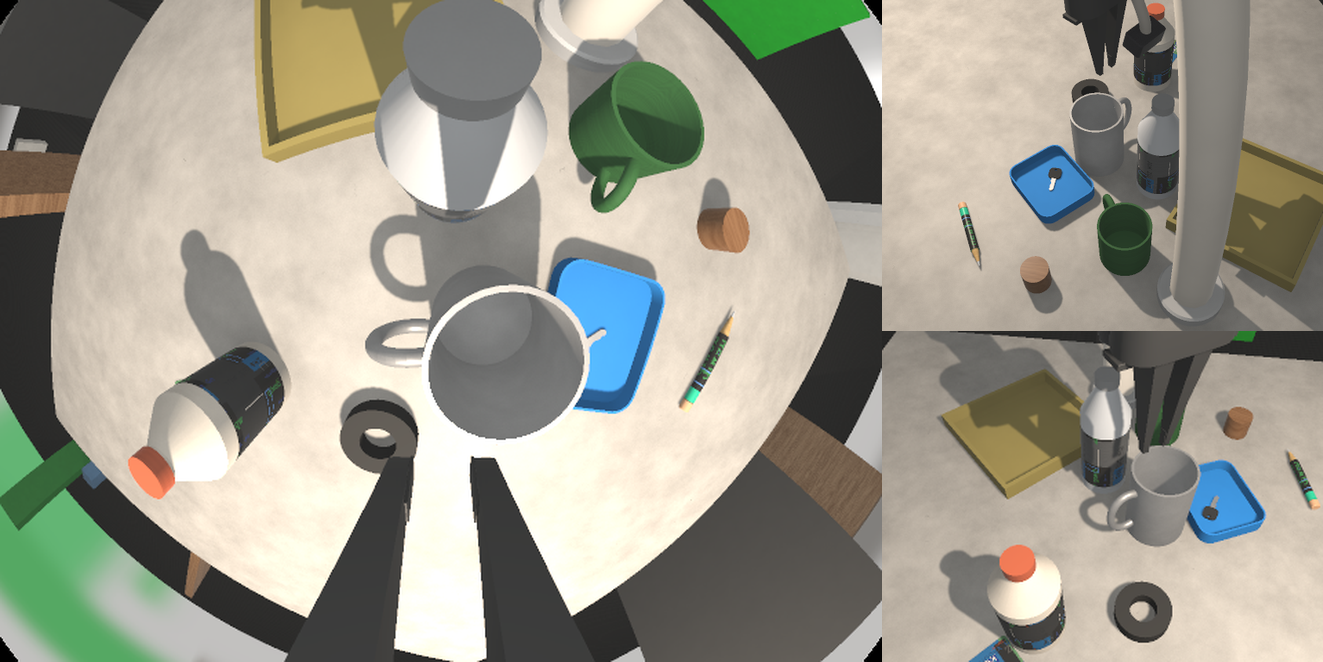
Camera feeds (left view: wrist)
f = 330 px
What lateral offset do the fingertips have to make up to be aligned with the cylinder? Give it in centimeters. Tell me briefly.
Something like 23.2 cm to the right.
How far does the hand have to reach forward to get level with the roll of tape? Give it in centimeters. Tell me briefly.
14.9 cm more.
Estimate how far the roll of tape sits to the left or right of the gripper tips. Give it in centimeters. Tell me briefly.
It comes to 5.2 cm to the left.
